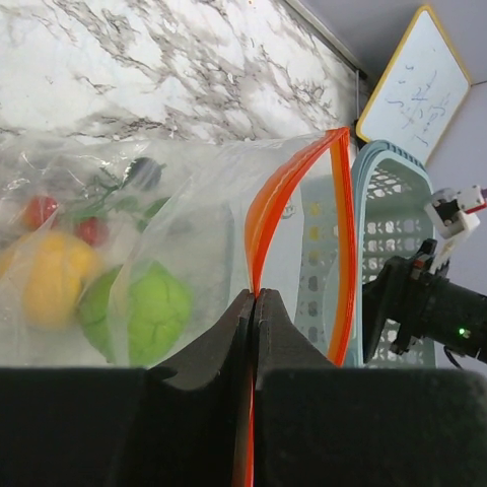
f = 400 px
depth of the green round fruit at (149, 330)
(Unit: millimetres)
246 millimetres
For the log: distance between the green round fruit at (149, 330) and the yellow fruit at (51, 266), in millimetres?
82 millimetres
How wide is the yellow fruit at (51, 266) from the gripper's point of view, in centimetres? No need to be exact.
6 centimetres
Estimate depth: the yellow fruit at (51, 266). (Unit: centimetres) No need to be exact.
26 centimetres
